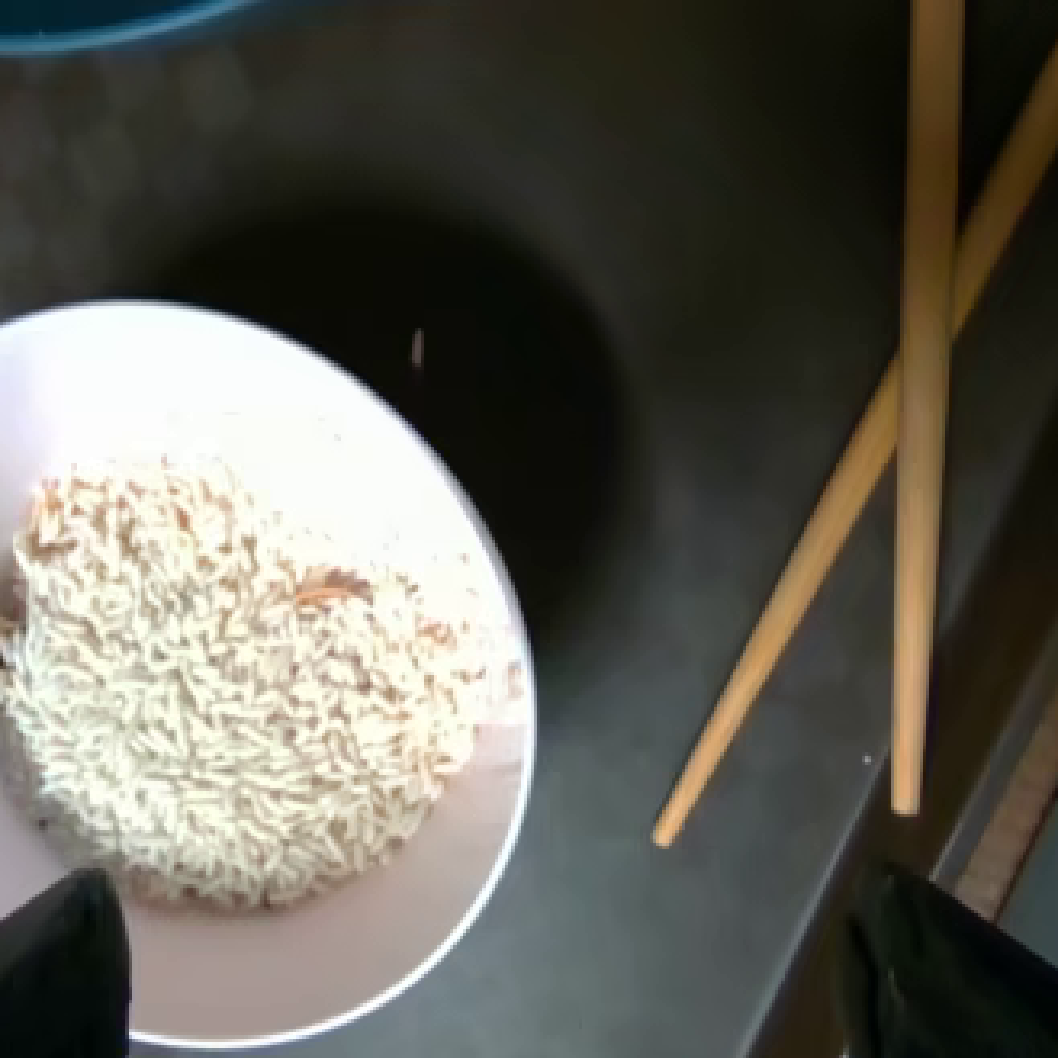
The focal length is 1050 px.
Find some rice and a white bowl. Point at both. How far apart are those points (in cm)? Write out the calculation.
Rice: at (242, 689), depth ≈ 19.1 cm
White bowl: at (107, 381), depth ≈ 17.3 cm
Gap in the image plane ≈ 5.7 cm
Depth gap = 19.1 − 17.3 = 1.8 cm
Total distance = √(gap in the image plane² + depth gap²) = √(5.7² + 1.8²) = 6.0 cm
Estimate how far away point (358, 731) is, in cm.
19.3
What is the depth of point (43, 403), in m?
0.173
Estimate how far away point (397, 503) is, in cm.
19.0
